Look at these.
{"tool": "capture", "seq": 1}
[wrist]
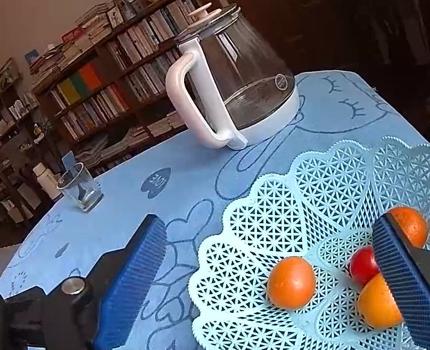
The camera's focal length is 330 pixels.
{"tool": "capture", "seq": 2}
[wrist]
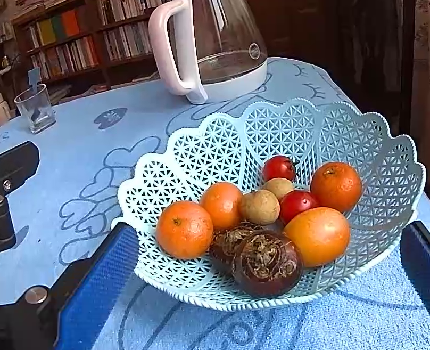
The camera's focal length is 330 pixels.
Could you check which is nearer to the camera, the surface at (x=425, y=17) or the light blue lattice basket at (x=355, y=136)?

light blue lattice basket at (x=355, y=136)

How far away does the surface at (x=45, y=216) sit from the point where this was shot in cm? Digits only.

33.5

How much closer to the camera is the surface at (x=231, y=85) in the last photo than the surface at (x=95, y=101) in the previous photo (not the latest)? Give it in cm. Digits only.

186.1

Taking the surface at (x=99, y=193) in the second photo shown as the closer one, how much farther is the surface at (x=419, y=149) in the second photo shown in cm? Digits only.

68.0

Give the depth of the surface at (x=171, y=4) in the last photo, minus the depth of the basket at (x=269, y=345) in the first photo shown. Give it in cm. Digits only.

18.6

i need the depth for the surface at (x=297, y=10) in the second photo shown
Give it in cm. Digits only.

178.5

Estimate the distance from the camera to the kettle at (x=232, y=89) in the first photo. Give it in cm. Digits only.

44.9

